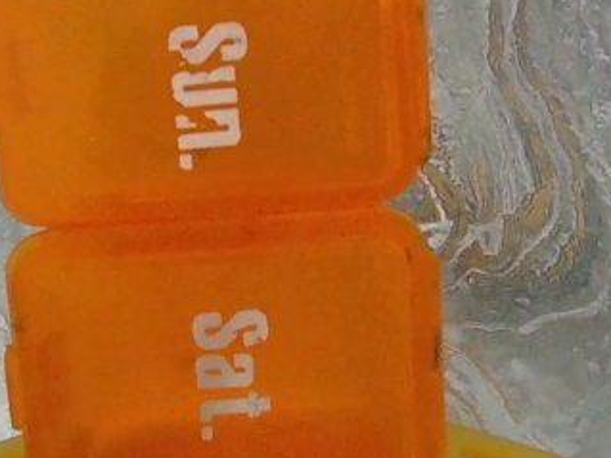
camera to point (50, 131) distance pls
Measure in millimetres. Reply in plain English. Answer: The z-distance from the camera to point (50, 131) is 65 mm.
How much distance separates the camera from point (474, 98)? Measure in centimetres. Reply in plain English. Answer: The distance from the camera to point (474, 98) is 18.1 cm.
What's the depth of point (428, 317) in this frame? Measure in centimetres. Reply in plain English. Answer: The depth of point (428, 317) is 7.1 cm.
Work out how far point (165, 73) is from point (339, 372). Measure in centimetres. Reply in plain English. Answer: As the crow flies, point (165, 73) to point (339, 372) is 3.1 cm.
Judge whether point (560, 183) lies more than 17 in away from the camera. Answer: No
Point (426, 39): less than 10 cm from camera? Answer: Yes
